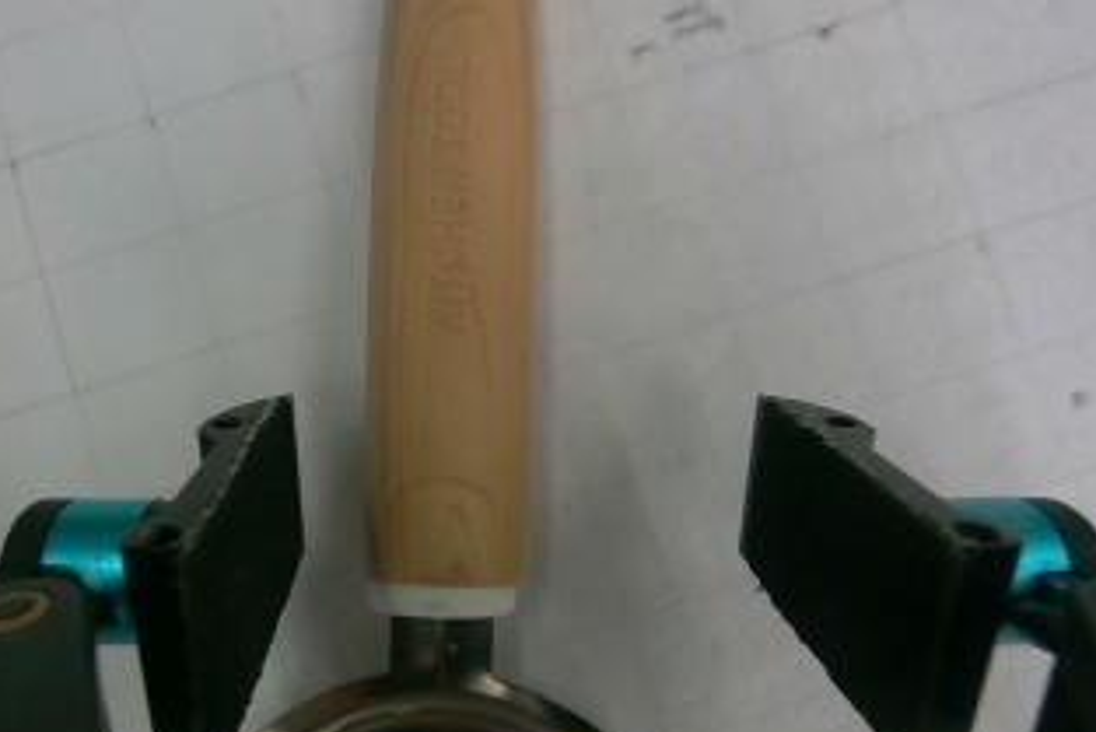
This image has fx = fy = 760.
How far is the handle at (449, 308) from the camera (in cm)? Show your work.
Physical size: about 2.2 cm
Endpoints: (369, 306), (530, 311)
Apparent size = sqrt((530 - 369)^2 + (311 - 306)^2) = 161 px
Distance from the camera = focal length * physical size / apparent size = 760 * 2.2 / 161 = 10.4 cm
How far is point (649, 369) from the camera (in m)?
0.12
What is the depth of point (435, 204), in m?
0.10
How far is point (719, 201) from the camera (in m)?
0.12
